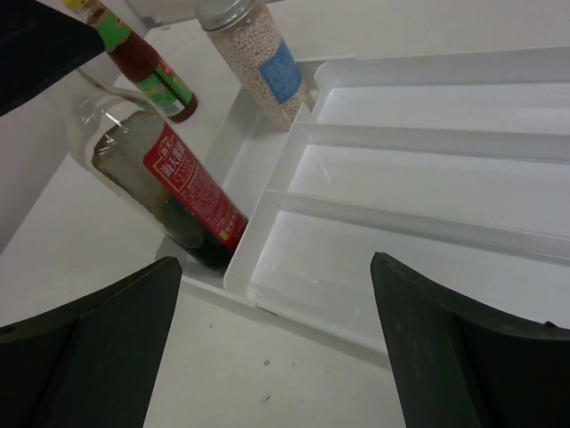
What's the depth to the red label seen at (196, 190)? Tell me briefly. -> About 27.0 centimetres.
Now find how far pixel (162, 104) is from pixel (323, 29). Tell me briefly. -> Estimated: 24.1 centimetres.
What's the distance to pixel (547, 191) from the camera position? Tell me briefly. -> Depth: 26.0 centimetres.
